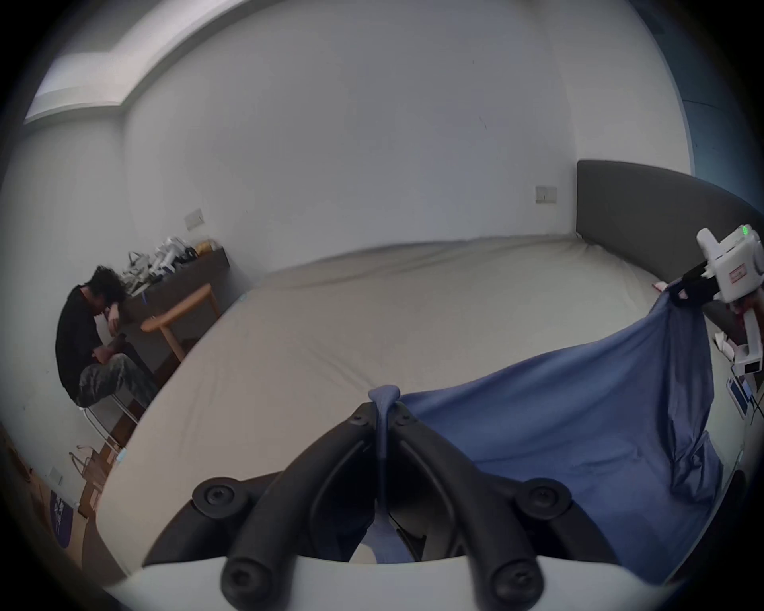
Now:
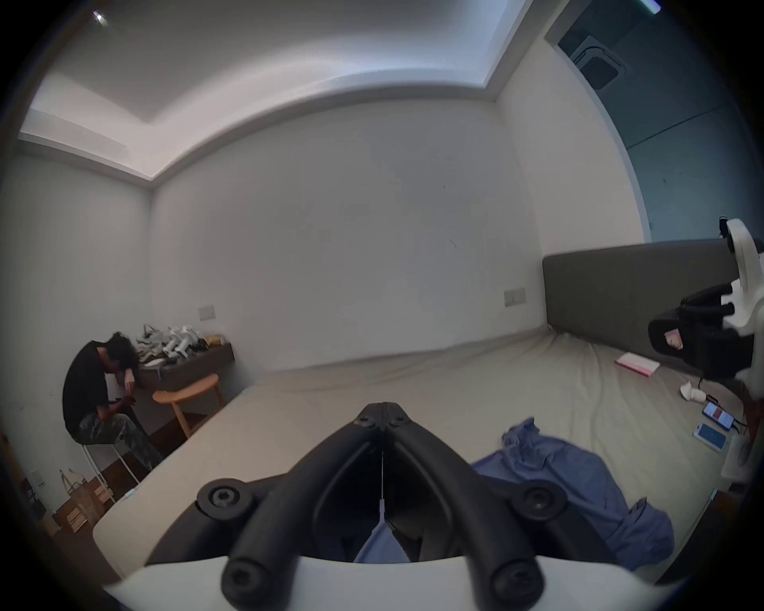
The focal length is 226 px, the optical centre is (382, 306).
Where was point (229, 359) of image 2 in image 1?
[222, 266]
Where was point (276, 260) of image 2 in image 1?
[271, 143]
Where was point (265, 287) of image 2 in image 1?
[258, 175]
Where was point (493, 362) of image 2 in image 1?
[529, 257]
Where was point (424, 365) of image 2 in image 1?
[451, 254]
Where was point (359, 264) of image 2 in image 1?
[372, 140]
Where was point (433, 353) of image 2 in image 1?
[458, 243]
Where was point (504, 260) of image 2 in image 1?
[537, 154]
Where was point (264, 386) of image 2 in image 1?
[263, 288]
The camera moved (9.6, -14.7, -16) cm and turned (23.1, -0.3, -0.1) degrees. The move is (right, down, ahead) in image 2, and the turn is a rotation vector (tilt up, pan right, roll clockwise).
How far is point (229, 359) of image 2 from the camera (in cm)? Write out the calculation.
Same point in image 1: (222, 266)
Lens distortion: too large to triangulate
Estimated depth ≈ 134.0 cm
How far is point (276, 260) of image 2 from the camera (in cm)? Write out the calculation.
Same point in image 1: (271, 143)
Lens distortion: too large to triangulate
Estimated depth ≈ 133.6 cm
